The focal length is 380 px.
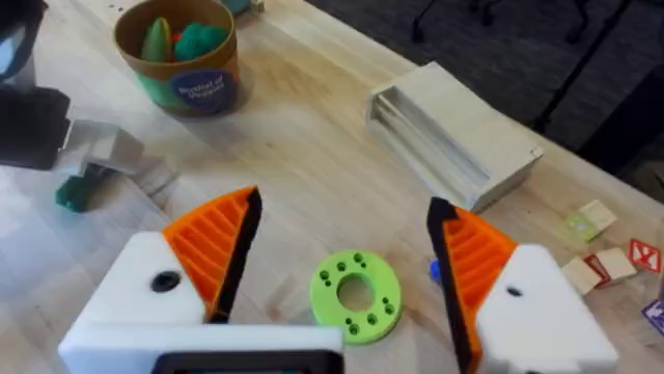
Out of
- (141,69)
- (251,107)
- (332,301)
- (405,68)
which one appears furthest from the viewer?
(405,68)

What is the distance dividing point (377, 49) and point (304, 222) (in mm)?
322

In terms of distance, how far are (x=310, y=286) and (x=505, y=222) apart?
23.4cm

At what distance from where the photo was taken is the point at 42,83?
1.706 feet

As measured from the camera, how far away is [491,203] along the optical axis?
444 millimetres

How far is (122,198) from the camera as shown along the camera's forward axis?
0.43 metres

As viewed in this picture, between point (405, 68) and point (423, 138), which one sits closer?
point (423, 138)

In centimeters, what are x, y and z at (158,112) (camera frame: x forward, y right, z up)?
(50.0, -23.5, 9.1)

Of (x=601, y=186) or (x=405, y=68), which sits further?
(x=405, y=68)

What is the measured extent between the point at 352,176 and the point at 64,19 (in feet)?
1.75

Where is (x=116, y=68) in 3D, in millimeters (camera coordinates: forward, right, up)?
(544, -315, 163)

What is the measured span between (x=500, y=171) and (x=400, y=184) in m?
0.11

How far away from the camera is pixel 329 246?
1.330ft

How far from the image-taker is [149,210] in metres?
0.42

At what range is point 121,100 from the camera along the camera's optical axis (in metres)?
0.51

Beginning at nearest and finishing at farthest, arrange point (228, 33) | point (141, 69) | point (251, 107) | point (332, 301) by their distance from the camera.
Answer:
point (332, 301), point (141, 69), point (228, 33), point (251, 107)

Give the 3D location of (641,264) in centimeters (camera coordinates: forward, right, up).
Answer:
(37.6, 30.3, -8.2)

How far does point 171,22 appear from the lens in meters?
0.50

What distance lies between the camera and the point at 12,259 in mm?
384

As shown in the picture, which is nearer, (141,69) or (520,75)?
(141,69)

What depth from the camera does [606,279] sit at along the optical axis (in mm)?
369

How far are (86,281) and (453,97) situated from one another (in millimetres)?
450

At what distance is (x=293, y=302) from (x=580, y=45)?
7.660 ft
